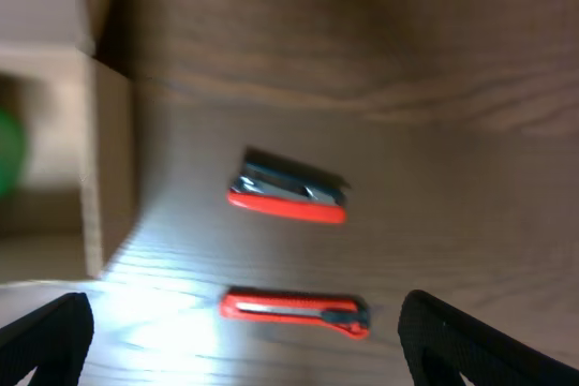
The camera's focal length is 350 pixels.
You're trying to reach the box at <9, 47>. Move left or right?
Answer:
left
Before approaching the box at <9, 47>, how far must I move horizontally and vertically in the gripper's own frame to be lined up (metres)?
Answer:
left: 0.129 m and up: 0.065 m
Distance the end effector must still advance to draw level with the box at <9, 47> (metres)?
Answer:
0.131 m
